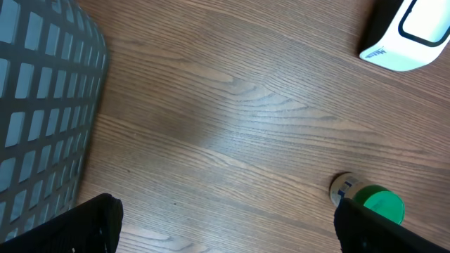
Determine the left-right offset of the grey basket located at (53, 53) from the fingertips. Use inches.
5.6 left

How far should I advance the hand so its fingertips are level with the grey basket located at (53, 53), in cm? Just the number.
12.4

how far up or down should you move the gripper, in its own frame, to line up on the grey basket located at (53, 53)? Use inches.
1.8 up

